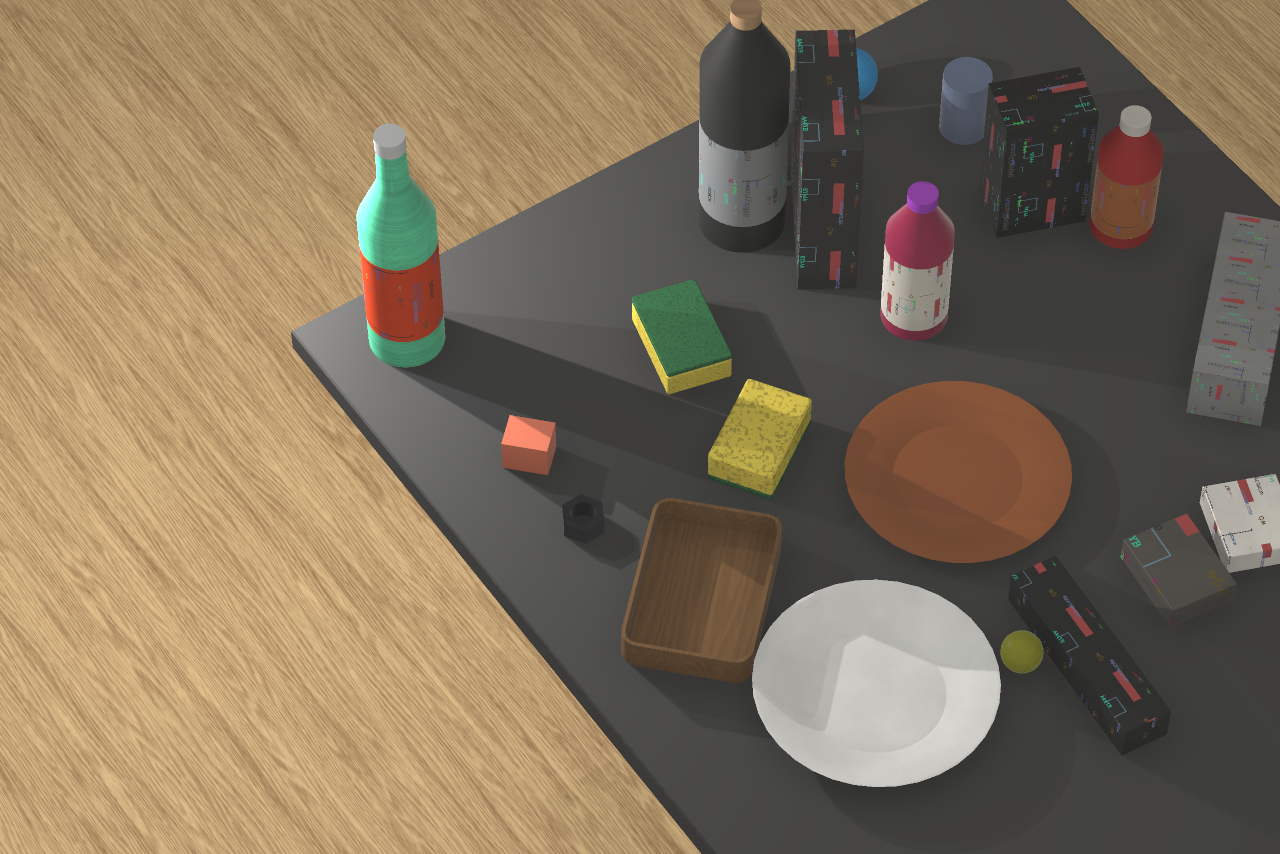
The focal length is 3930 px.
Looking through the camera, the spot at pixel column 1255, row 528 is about 3.71 meters away.
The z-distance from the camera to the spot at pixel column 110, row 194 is 4.93 meters.
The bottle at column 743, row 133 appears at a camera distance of 3.81 meters.
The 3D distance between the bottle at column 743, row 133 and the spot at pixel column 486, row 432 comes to 0.38 meters.
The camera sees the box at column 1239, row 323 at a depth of 3.81 meters.
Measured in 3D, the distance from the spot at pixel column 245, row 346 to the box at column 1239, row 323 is 1.44 meters.
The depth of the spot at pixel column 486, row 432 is 3.82 meters.
